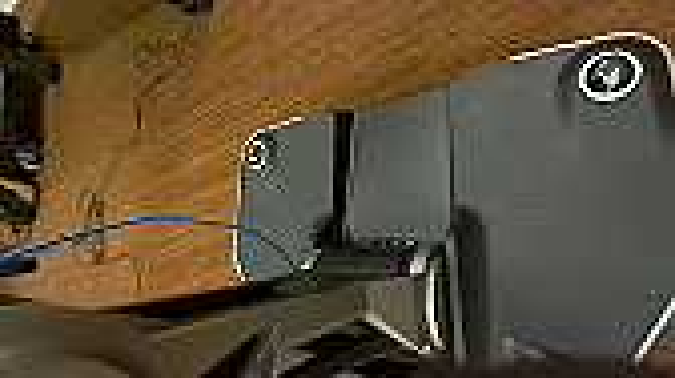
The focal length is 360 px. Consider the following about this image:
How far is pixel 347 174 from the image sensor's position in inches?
24.26

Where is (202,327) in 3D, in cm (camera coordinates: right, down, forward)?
(-7.2, 7.5, 19.6)

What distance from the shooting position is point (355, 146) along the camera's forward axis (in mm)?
631

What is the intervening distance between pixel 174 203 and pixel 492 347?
0.924 meters

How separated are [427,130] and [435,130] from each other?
0.013m

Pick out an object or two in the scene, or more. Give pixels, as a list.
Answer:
- blue cable (146, 219)

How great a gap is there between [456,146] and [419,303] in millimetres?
219

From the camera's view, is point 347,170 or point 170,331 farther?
point 347,170

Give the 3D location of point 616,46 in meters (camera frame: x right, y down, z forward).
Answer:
(0.311, -0.158, 0.402)

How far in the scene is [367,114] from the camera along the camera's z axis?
63.9 cm

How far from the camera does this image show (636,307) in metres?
0.364

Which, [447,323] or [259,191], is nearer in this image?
[447,323]

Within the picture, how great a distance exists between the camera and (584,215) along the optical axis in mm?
402

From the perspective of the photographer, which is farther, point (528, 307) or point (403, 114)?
point (403, 114)

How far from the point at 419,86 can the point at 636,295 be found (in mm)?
417

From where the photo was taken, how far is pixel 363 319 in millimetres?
332

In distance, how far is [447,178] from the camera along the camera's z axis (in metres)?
0.519

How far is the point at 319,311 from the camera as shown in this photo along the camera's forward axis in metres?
0.282
